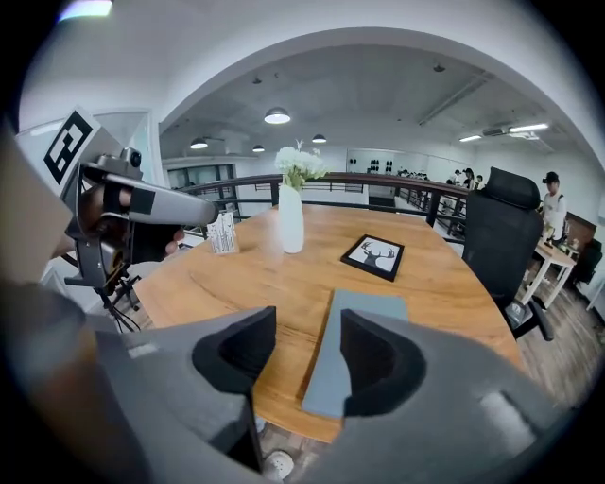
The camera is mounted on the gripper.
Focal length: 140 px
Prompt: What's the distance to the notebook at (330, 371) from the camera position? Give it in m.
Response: 0.16 m.

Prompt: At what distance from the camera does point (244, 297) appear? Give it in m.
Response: The depth is 0.29 m.

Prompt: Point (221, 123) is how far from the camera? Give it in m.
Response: Roughly 3.69 m from the viewpoint.

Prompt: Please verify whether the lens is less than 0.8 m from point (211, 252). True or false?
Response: True.

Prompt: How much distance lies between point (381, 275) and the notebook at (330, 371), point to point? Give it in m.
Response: It's about 0.25 m.

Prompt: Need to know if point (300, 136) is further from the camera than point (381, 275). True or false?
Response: True.

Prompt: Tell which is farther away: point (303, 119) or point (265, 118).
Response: That's point (303, 119).

